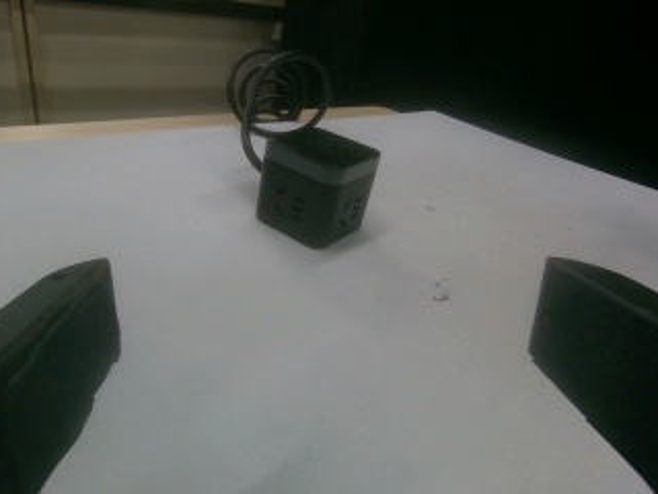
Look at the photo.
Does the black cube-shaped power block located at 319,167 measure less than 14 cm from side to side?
yes
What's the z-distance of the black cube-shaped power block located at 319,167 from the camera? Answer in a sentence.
The depth of the black cube-shaped power block located at 319,167 is 26 cm.
